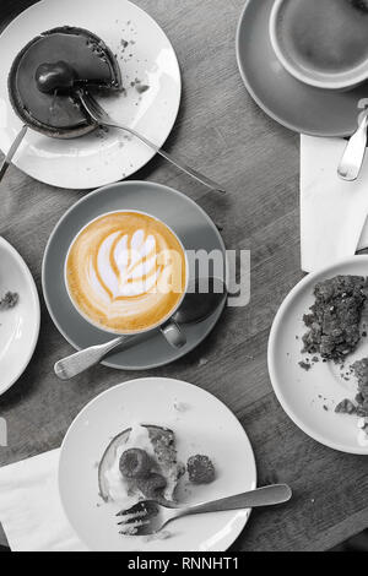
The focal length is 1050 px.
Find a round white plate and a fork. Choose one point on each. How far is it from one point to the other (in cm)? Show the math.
Round white plate: pixel (191, 439), depth ≈ 91.2 cm
Fork: pixel (169, 511), depth ≈ 90.4 cm
Offset across the image ≈ 6.4 cm
Depth offset = 91.2 − 90.4 = 0.8 cm
Distance = √(offset across the image² + depth offset²) = √(6.4² + 0.8²) = 6.4 cm
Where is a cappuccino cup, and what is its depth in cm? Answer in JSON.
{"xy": [128, 275], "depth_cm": 86.7}
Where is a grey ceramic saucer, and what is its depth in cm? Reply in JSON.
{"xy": [147, 204], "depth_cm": 91.4}
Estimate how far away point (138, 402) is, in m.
0.910
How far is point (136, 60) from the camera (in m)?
0.920
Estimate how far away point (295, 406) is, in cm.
89.4
